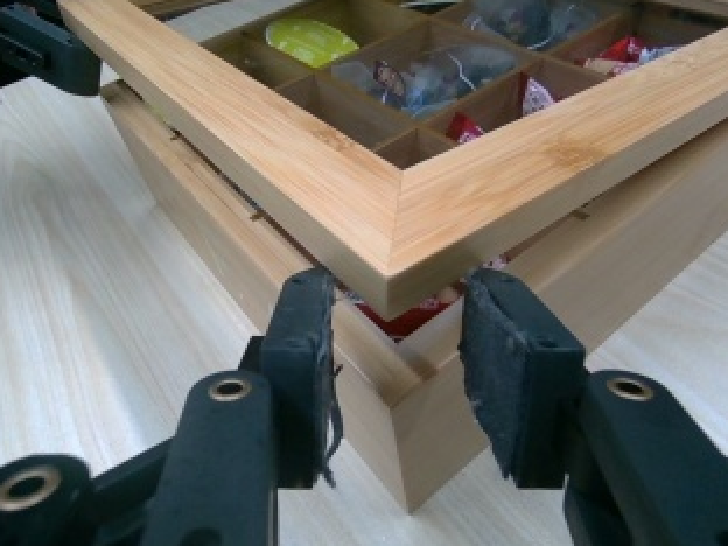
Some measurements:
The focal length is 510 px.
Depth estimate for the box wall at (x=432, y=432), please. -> 13.7 centimetres
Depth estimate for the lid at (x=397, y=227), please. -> 8.7 centimetres
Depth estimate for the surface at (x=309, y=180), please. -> 9.8 centimetres
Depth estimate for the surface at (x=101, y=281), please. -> 26.0 centimetres
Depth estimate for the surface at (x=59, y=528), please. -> 5.0 centimetres
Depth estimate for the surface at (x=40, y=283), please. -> 26.5 centimetres
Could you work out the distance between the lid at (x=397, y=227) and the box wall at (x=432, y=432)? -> 7.3 centimetres
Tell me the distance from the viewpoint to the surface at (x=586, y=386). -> 6.9 centimetres
